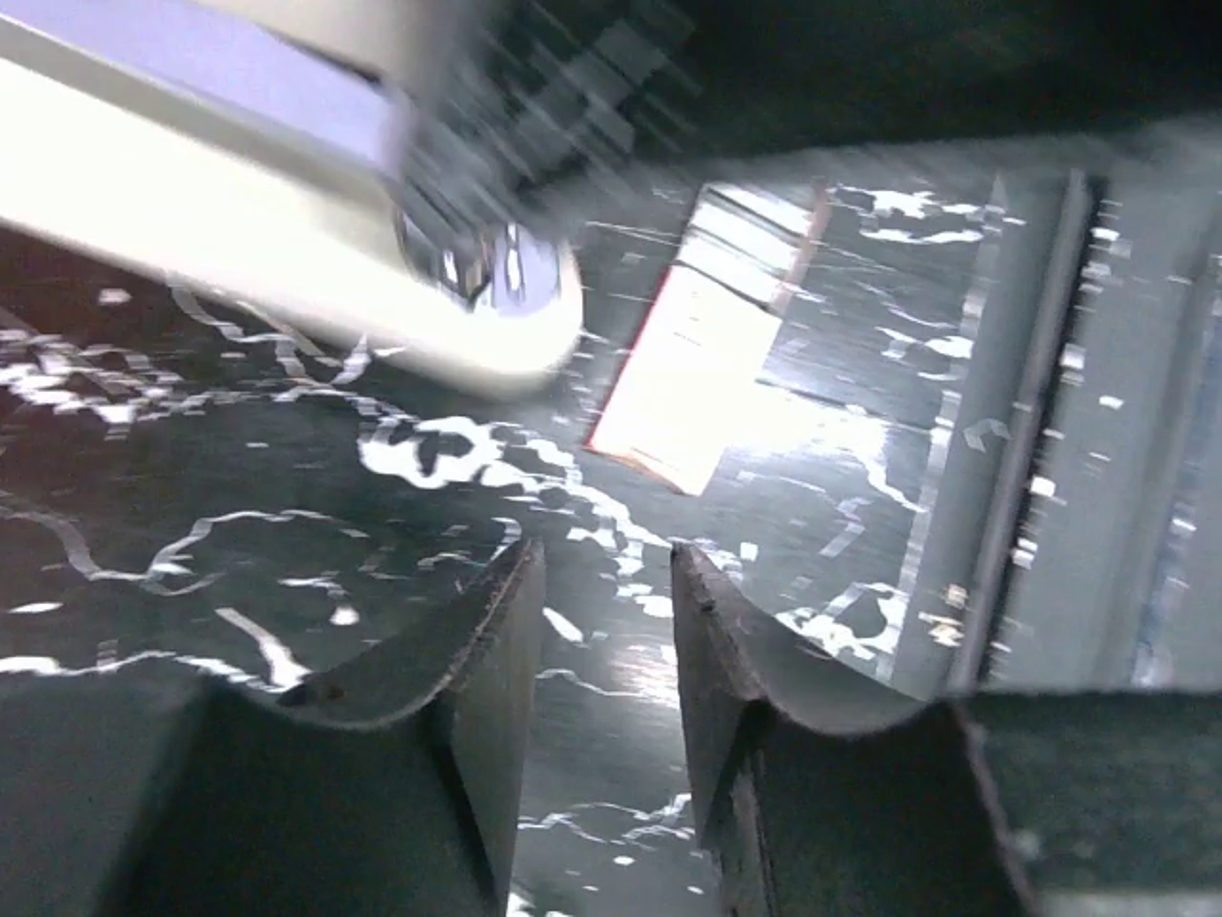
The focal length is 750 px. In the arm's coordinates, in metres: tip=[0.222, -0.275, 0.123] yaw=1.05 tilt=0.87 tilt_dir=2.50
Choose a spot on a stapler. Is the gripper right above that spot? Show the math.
Stapler: pixel (289, 251)
Going straight down, the gripper lands at: (562, 520)
Error right in the picture ≈ -0.047 m
Error up in the picture ≈ 0.047 m
Picture right, in the arm's axes = (cos(yaw), sin(yaw)) = (cos(1.05), sin(1.05)) = (0.498, 0.867)
Picture up, in the arm's axes = (-sin(yaw), cos(yaw)) = (-0.867, 0.498)
Move = error right · picture right + error up · picture up = -0.047 · (0.498, 0.867) + 0.047 · (-0.867, 0.498) = (-0.064, -0.017) m
Target = tip + move = (0.222, -0.275) + (-0.064, -0.017) = (0.158, -0.292) m
Length of the move = √((-0.064)² + (-0.017)²) = 0.066 m
Lined up (within 0.02 m)? 0.066 ≥ 0.02, so no
